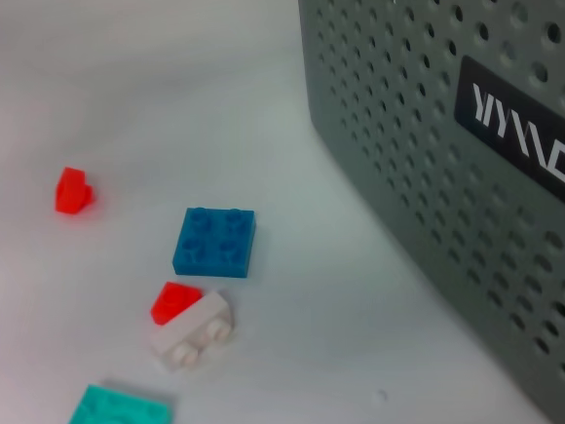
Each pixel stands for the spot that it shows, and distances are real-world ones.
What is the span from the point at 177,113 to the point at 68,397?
0.164 metres

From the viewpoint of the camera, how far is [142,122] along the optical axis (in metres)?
0.326

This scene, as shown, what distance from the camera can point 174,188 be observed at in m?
0.290

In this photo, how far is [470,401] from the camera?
0.208 m

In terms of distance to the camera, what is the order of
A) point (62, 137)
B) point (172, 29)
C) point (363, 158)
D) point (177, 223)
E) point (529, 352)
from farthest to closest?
1. point (172, 29)
2. point (62, 137)
3. point (177, 223)
4. point (363, 158)
5. point (529, 352)

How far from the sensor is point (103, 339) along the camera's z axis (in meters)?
0.237

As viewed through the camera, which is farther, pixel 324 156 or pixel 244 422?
pixel 324 156

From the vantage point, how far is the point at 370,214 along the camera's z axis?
0.268 metres

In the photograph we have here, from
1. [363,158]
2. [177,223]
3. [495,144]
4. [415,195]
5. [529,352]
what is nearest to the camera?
[495,144]

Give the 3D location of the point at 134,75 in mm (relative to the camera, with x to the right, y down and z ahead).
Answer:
(-87, -81, 355)

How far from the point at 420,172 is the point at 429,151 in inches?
0.46

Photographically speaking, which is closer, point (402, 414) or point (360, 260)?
point (402, 414)

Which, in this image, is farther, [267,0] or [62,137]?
[267,0]

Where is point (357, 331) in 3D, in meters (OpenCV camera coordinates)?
(0.029, 0.047, 0.230)

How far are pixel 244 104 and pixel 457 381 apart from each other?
0.616 ft

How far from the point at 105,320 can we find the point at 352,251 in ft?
0.349

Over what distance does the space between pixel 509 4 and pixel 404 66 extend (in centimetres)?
5.1

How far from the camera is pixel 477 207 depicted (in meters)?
0.174

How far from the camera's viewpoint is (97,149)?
1.029 feet

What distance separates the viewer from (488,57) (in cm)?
14.4

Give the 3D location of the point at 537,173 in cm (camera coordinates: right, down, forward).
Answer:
(6.3, -0.9, 14.5)

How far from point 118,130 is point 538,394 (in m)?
0.240

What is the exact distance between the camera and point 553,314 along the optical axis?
0.531ft
